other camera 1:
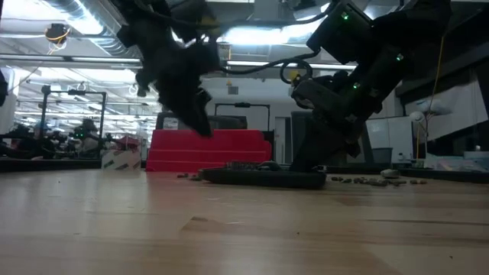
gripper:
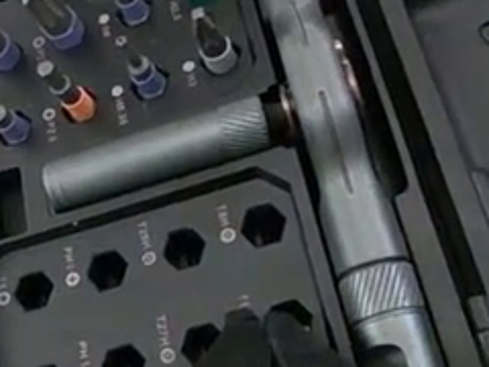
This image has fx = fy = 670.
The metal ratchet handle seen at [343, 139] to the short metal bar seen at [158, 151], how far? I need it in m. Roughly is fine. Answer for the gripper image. 0.03 metres
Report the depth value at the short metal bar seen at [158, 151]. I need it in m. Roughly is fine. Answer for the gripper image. 0.12 metres
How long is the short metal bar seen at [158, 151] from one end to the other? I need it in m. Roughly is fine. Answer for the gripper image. 0.05 metres
